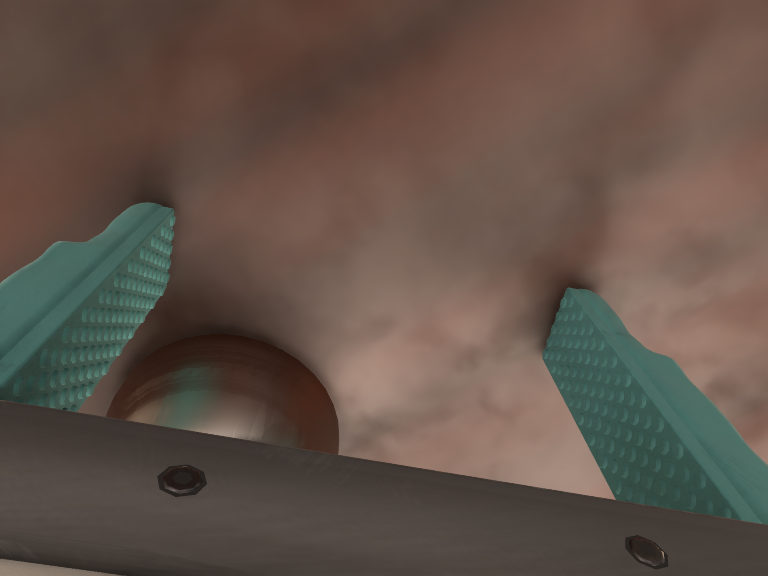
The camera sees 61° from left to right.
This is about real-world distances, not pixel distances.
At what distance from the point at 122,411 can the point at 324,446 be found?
0.057 m

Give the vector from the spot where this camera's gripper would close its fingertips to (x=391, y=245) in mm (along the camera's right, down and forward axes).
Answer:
(6, -12, -4)

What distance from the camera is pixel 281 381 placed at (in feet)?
0.601

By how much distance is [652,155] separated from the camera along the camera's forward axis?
0.174 meters

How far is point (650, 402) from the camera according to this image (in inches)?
5.21

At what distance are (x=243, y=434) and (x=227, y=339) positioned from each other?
1.39 inches

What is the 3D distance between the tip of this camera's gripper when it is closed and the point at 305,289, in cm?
1.8

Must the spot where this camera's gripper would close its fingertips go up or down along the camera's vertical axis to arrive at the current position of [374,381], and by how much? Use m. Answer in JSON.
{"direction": "down", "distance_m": 0.029}

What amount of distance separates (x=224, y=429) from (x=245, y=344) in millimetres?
32

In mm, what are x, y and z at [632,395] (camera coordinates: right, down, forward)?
(53, 23, 139)

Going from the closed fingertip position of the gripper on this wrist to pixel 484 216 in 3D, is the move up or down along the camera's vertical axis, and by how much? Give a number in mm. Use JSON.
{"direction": "up", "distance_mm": 19}

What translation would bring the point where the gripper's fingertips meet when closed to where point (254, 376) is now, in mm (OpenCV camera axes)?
(-31, 25, -6)

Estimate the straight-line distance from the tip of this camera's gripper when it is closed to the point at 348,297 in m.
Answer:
0.007

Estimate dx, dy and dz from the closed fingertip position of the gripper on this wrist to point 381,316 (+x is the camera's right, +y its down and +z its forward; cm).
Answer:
(0.4, 0.9, 0.4)

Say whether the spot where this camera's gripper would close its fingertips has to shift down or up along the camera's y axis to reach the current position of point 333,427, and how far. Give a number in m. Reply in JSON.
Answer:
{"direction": "down", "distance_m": 0.042}

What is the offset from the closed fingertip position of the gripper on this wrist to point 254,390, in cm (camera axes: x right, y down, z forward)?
(-3.1, 2.8, -0.8)

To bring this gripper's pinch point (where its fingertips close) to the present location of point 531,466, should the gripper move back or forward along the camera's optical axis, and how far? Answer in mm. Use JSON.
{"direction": "forward", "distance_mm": 27}

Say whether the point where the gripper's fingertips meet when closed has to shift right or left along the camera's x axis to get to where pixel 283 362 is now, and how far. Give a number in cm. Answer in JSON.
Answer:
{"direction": "left", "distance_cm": 2.5}

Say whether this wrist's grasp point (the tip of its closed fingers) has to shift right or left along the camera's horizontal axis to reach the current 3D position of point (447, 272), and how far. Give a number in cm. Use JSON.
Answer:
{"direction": "right", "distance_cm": 2.2}

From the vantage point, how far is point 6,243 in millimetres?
178
